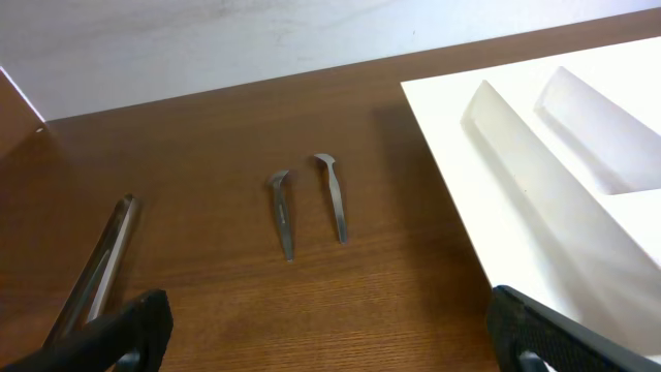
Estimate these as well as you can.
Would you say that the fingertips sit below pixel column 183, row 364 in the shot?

no

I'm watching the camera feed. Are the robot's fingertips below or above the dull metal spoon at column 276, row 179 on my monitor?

below

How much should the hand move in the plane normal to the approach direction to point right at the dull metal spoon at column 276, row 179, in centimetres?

left: 6.2 cm; down: 8.5 cm

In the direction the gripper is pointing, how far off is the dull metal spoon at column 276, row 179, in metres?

roughly 0.269 m

